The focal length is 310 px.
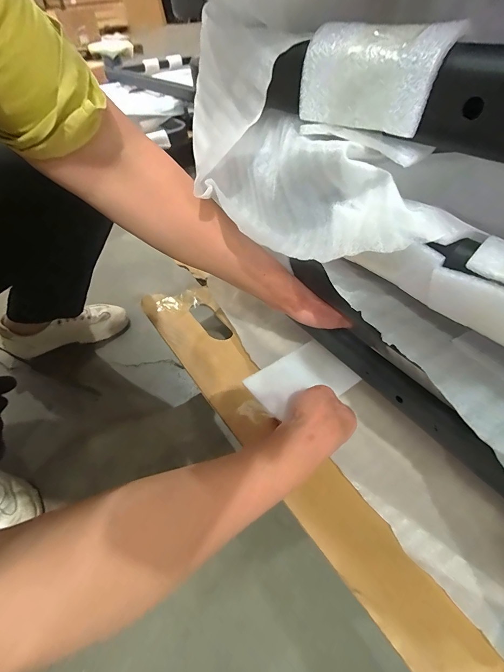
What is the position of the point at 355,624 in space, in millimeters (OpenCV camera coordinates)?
(111, 310, 337)

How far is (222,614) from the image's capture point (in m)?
0.329

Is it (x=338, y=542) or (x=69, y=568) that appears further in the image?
(x=338, y=542)

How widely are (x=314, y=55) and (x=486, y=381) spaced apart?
218mm

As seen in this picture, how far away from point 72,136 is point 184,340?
0.254 metres

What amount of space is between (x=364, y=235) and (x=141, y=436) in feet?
1.493

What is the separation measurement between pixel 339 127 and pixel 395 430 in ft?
0.984

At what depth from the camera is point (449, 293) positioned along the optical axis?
6.88 inches

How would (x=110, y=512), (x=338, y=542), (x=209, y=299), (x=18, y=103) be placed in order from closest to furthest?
1. (x=110, y=512)
2. (x=18, y=103)
3. (x=338, y=542)
4. (x=209, y=299)

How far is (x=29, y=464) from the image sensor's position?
45.9cm

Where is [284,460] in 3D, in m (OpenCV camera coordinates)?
(0.022, 0.085, 0.213)

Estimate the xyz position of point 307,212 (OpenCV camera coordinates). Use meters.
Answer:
(0.040, -0.089, 0.225)

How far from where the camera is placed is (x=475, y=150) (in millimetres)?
150

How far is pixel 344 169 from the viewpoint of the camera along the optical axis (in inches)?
7.21

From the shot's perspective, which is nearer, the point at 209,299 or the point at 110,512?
the point at 110,512

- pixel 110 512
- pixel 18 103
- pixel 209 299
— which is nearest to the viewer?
pixel 110 512

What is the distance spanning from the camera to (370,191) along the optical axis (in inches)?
7.62

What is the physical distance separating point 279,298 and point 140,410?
0.343 meters

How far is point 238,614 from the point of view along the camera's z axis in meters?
0.329

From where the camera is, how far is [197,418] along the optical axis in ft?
1.698

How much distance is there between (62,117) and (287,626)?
0.492 metres

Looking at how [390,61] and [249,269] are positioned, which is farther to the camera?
[249,269]

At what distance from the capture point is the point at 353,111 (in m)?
0.172
